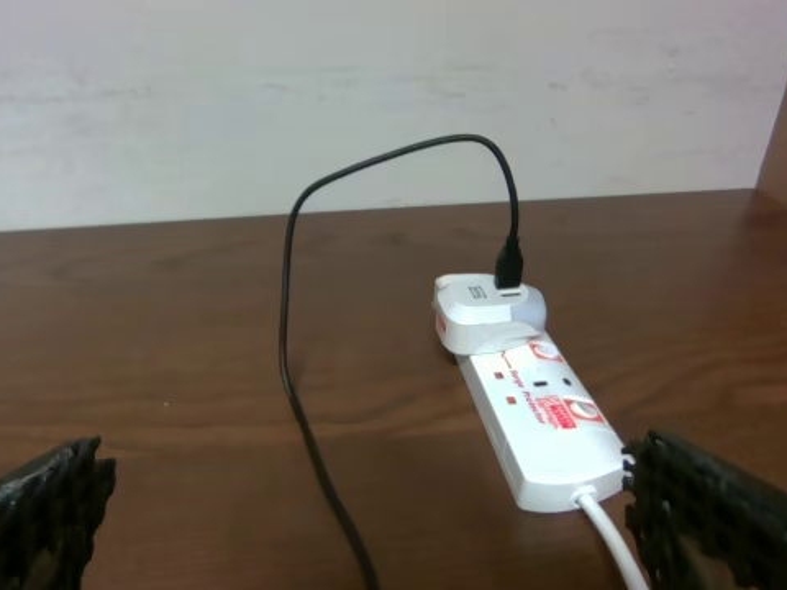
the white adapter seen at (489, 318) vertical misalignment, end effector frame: down: 3.3 inches
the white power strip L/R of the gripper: right
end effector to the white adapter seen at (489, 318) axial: 8.9 inches
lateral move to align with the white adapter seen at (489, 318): right: 3.2 inches
